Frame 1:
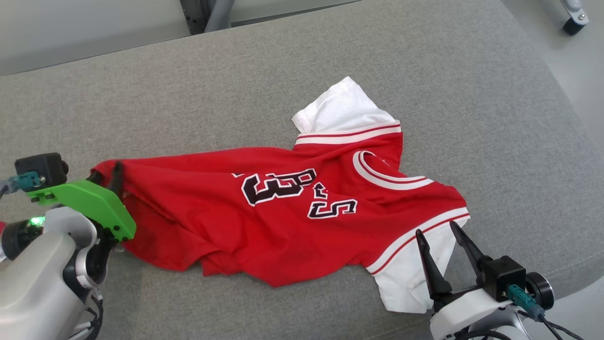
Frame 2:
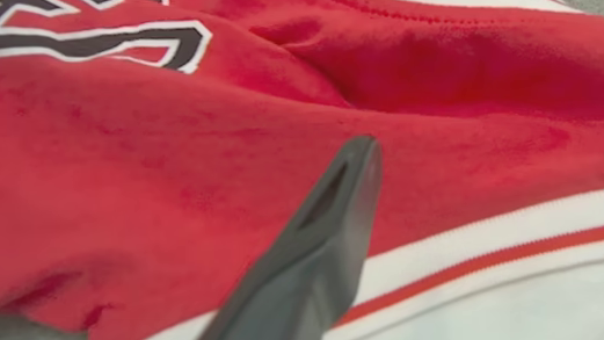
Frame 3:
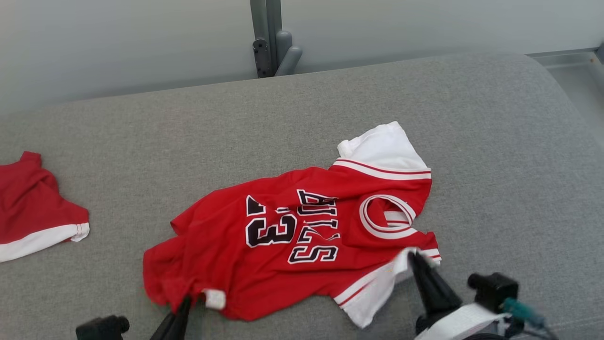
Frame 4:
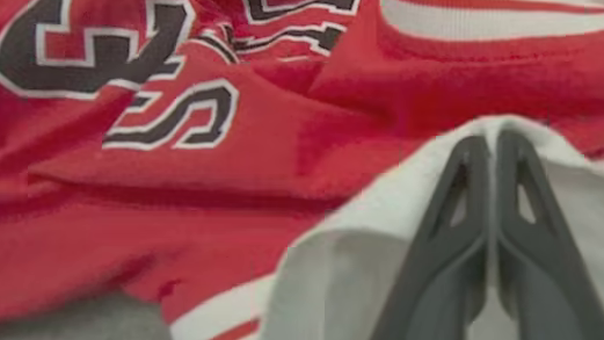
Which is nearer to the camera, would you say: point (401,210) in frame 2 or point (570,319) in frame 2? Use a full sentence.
The nearer to the camera, of point (401,210) in frame 2 and point (570,319) in frame 2, is point (570,319) in frame 2.
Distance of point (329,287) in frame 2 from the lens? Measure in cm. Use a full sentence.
The distance from the camera to point (329,287) in frame 2 comes out to 8.7 centimeters.
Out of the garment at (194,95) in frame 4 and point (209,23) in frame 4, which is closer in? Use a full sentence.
In the depth comparison of the garment at (194,95) in frame 4 and point (209,23) in frame 4, the closer one is the garment at (194,95) in frame 4.
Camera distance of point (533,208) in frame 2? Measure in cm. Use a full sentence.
Point (533,208) in frame 2 sits 13.9 centimeters from the camera.
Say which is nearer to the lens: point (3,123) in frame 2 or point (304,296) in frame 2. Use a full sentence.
In the comparison between point (3,123) in frame 2 and point (304,296) in frame 2, the closer to the camera is point (304,296) in frame 2.
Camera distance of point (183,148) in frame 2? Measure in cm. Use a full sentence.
From where the picture was taken, point (183,148) in frame 2 is about 17.0 centimeters away.
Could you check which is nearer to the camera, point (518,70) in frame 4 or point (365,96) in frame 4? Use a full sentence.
From the camera's viewpoint, the closer of point (518,70) in frame 4 and point (365,96) in frame 4 is point (518,70) in frame 4.
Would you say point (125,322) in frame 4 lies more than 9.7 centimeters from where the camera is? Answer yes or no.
Yes
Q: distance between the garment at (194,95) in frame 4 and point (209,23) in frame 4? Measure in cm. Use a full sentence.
The distance separating the garment at (194,95) in frame 4 and point (209,23) in frame 4 is roughly 4.6 centimeters.
